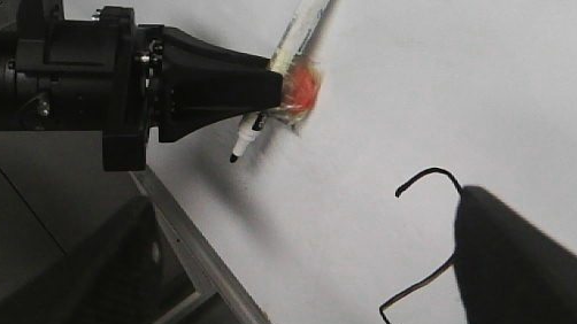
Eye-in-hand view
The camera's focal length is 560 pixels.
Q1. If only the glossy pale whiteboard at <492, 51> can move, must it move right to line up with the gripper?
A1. no

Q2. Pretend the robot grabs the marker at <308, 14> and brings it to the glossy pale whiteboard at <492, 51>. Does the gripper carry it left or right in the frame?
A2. right

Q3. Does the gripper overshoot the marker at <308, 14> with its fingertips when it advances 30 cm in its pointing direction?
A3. yes

